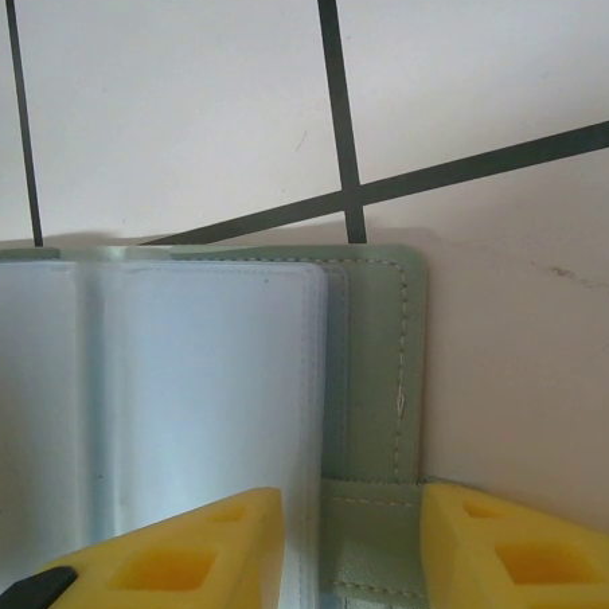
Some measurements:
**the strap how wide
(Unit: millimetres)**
18

